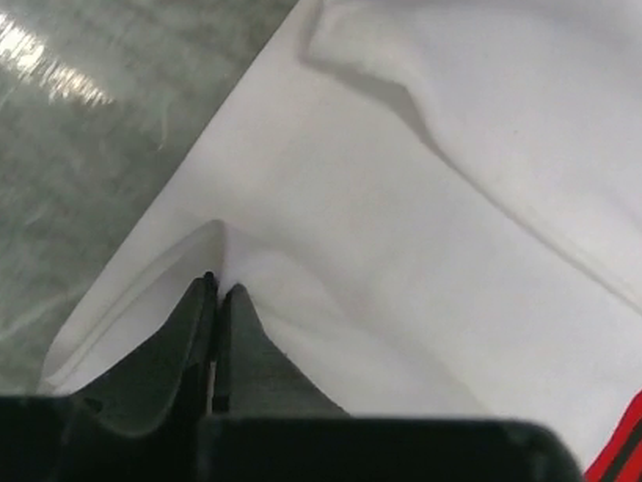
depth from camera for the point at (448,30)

21.6 cm from the camera.

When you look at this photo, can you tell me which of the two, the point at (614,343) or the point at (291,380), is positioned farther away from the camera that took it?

The point at (614,343) lies farther out.

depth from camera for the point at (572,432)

27.2 cm from the camera.

